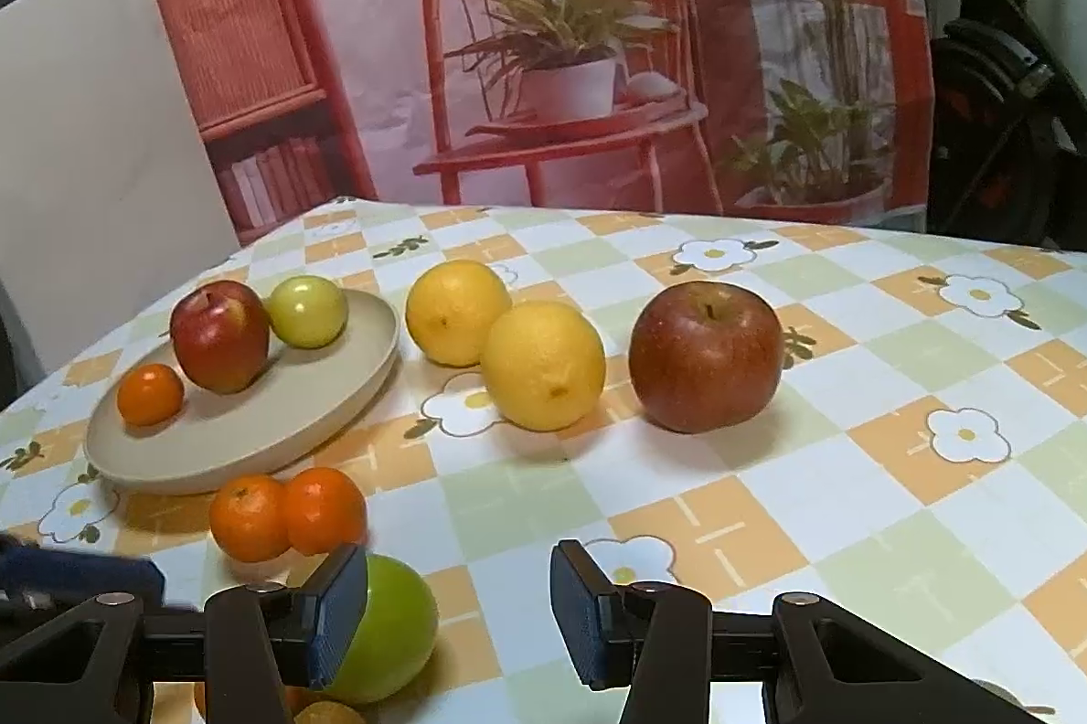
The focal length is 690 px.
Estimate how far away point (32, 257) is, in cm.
117.7
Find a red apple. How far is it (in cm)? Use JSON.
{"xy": [706, 353], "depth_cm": 25.0}
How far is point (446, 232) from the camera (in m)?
0.57
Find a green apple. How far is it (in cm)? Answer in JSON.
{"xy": [390, 645], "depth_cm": 18.9}
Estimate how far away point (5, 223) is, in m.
1.13
